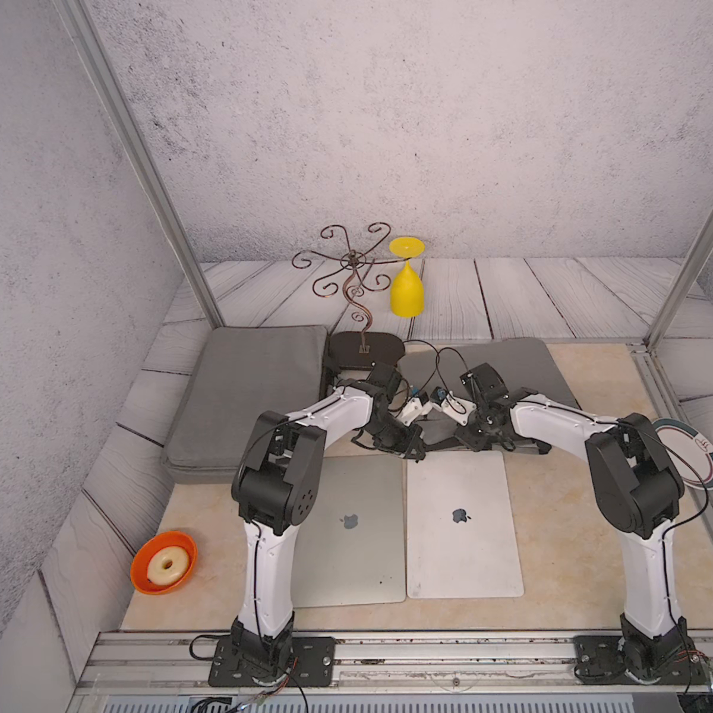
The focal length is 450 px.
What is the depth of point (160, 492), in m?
0.957
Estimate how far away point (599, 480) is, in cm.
56.4
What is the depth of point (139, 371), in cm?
88.7
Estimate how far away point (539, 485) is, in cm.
96.0
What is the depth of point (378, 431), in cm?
84.9
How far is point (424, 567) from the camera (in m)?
0.837
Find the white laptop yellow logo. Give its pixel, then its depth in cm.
(462, 540), 87.0 cm
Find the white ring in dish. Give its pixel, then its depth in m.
(160, 575), 0.809 m
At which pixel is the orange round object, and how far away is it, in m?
(163, 561), 0.822 m
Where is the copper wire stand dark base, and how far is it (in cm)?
(365, 349), 119.2 cm
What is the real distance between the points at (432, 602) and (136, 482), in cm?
60.7
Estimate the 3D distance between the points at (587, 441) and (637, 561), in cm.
18.3
